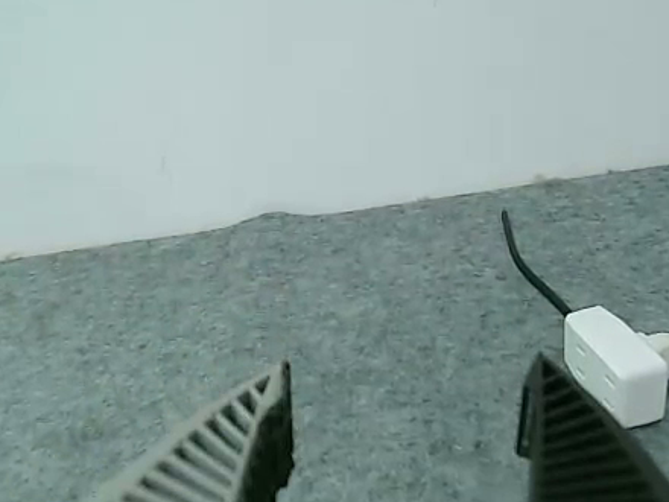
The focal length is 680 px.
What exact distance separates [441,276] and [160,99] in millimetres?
205

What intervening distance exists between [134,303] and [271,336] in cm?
10.1

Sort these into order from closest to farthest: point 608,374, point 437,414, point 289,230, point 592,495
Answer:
1. point 592,495
2. point 608,374
3. point 437,414
4. point 289,230

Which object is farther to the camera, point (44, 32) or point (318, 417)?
point (44, 32)

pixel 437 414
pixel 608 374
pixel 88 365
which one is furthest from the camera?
pixel 88 365

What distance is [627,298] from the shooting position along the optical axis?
0.336 metres

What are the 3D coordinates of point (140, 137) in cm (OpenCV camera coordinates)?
(-12.3, -7.2, 44.4)

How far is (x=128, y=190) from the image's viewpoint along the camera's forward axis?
46.4 cm

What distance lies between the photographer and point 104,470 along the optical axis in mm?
298

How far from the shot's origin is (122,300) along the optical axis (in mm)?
415

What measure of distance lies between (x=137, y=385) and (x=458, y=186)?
236mm

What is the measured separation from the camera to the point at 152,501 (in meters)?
0.091

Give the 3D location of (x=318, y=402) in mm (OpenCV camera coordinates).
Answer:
(-7, 68, 310)

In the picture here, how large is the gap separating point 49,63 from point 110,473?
10.02 inches

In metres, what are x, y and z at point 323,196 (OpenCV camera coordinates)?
(-0.008, -0.036, 0.460)

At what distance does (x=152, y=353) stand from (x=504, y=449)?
0.190 m

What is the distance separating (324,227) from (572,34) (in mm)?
191

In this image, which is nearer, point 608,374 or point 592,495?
point 592,495

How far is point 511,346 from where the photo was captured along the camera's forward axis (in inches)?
12.62

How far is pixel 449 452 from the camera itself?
273 mm

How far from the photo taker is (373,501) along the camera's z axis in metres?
0.259

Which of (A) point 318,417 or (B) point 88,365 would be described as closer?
(A) point 318,417

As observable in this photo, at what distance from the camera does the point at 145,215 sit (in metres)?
0.472
